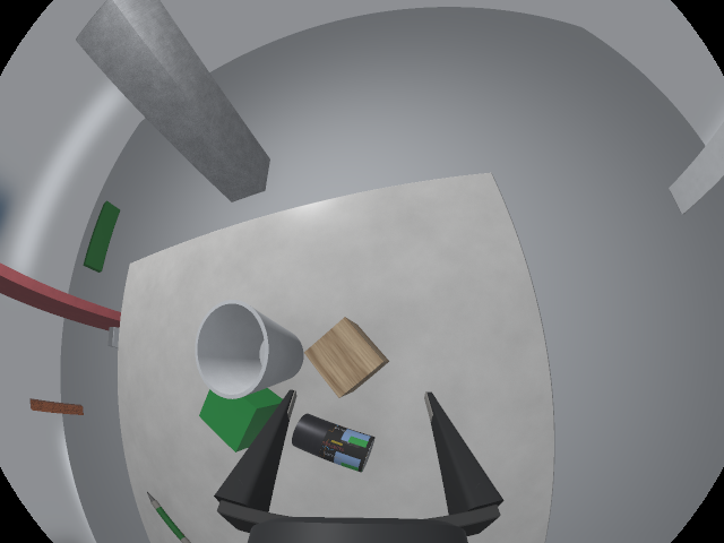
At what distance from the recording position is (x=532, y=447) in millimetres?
152

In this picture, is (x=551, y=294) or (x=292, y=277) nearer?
(x=292, y=277)

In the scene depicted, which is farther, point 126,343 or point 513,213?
point 513,213

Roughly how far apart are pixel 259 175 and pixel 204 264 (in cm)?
121.8

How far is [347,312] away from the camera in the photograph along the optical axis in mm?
231

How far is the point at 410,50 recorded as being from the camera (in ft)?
5.665

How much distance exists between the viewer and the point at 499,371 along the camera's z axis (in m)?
0.184

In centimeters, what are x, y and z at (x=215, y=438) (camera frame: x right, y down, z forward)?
(-16.3, 18.6, 21.0)

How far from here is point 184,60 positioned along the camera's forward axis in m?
0.636

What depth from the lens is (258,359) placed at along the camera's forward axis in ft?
0.742

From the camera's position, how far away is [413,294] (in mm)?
224

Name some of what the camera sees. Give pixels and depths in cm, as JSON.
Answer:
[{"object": "block", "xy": [345, 358], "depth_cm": 17.6}, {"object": "cup", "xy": [242, 351], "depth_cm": 20.9}, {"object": "battery", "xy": [333, 442], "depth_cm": 16.4}]

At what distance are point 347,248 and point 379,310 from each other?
0.070 meters

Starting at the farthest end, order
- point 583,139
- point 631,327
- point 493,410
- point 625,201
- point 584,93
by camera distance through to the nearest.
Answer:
1. point 584,93
2. point 583,139
3. point 625,201
4. point 631,327
5. point 493,410

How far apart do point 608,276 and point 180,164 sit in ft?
10.465

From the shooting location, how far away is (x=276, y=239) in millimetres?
276

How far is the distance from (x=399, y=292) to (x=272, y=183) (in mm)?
1395

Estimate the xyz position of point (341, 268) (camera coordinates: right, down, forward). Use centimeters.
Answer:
(-2.0, -0.3, 24.7)
